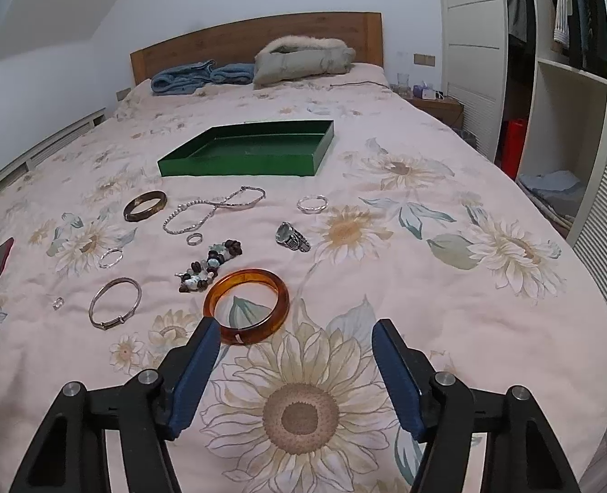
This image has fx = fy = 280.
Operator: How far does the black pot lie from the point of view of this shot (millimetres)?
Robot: I don't see the black pot anywhere in the frame.
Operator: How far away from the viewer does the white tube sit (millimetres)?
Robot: This image doesn't seem to have a white tube in it.
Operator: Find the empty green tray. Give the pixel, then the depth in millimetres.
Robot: 245,163, 422 mm
